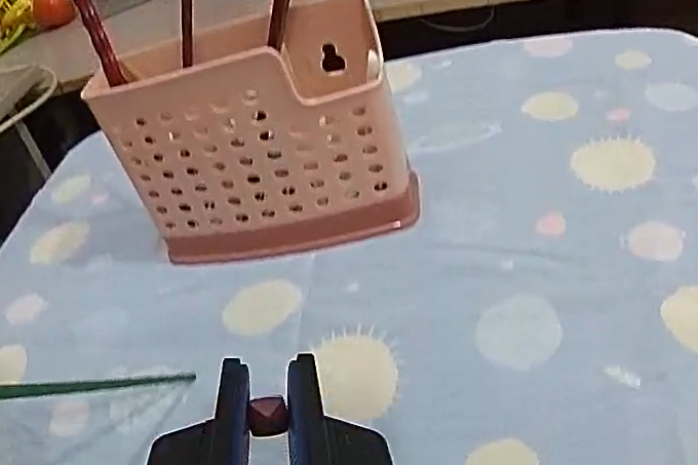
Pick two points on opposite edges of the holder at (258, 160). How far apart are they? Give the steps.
Physical size ~ 15.9 cm
Opposite edges: (219, 26), (280, 253)
Apparent size = sqrt((280 - 219)**2 + (253 - 26)**2) = 235 px
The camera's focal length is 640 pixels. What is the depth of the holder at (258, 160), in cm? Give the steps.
Depth = focal length * physical size / apparent size = 640 * 15.9 / 235 = 43.3 cm
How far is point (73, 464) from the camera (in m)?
0.347
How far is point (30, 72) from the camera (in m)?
0.770
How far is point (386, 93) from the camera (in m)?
0.371
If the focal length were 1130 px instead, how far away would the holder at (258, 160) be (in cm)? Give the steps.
Depth = focal length * physical size / apparent size = 1130 * 15.9 / 235 = 76.5 cm
